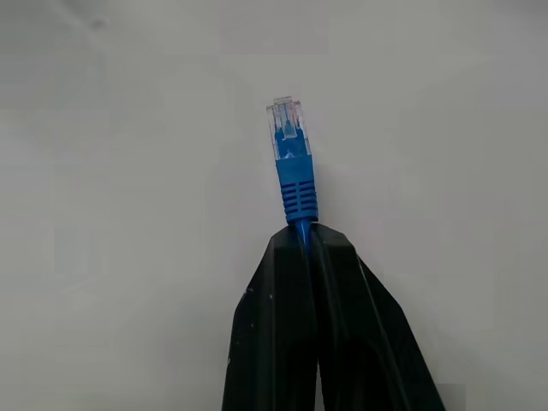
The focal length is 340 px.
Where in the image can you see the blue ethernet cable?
[295,184]

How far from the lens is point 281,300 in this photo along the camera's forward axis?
6.4 cm

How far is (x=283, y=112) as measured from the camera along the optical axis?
10.8 centimetres

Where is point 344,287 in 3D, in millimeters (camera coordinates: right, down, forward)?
(15, 16, 65)

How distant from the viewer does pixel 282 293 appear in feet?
0.21

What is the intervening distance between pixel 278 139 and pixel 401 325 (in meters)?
0.06

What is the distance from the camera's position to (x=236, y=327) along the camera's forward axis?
2.51 inches

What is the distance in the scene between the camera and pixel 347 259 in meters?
0.07

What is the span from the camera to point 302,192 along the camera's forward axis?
0.318 ft

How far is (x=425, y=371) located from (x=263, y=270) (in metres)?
0.04

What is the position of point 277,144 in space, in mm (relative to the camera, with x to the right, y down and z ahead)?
(3, -19, 103)

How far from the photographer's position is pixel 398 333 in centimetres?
6.1

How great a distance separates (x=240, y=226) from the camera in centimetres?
11.6
